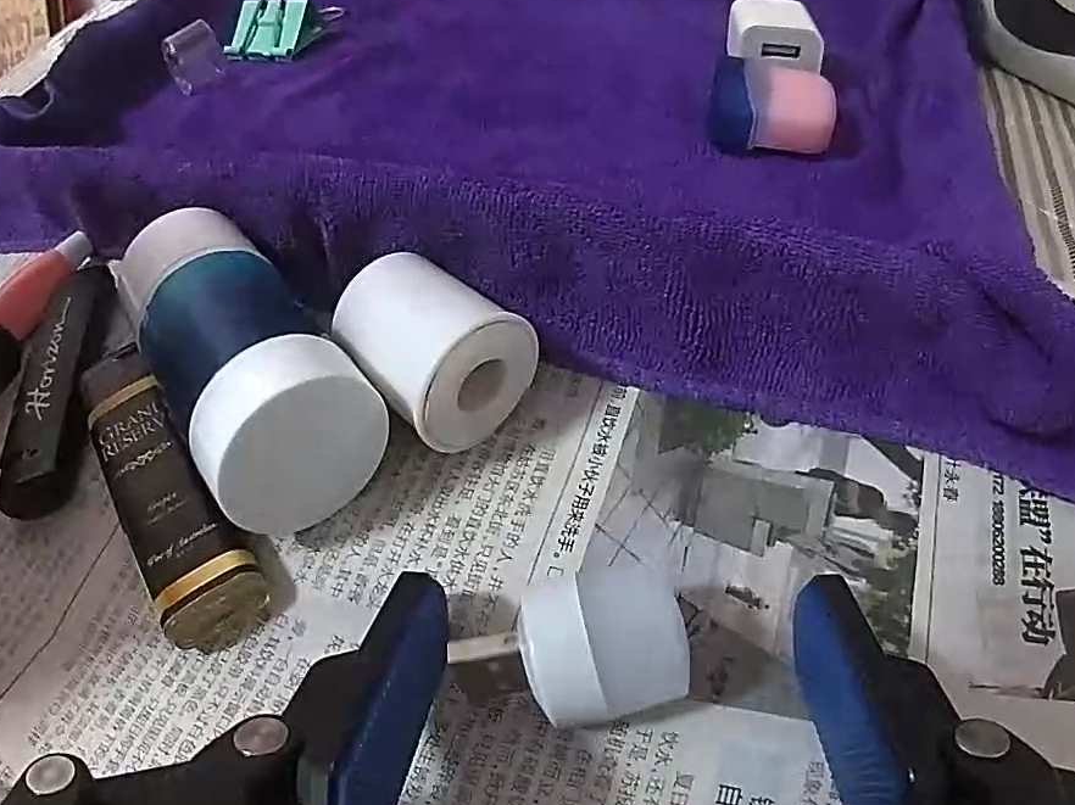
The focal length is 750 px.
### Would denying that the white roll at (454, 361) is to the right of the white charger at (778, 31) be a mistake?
no

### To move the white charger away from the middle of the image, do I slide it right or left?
right

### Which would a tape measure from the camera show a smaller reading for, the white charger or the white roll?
the white roll

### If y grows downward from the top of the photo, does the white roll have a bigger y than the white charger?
yes

